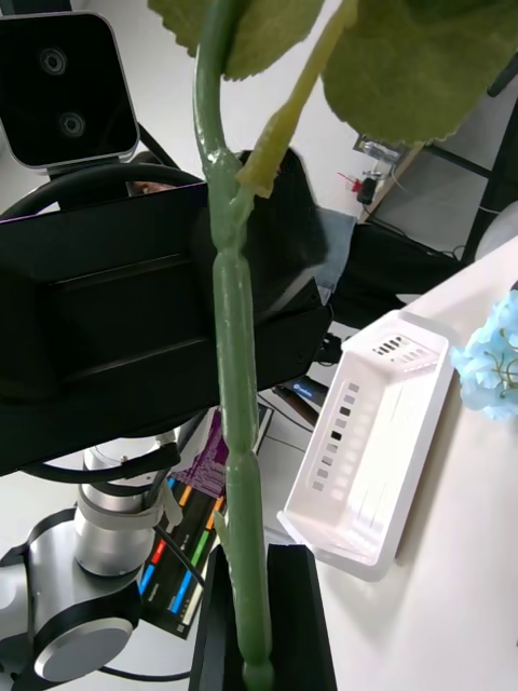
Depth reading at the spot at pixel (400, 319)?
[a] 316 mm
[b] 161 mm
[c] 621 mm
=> [c] 621 mm
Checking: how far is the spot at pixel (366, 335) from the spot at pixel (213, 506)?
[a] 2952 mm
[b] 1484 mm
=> [b] 1484 mm
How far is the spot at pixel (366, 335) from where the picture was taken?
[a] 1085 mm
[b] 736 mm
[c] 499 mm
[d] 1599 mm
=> [b] 736 mm
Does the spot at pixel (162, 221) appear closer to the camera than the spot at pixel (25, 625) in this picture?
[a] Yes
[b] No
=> [a] Yes
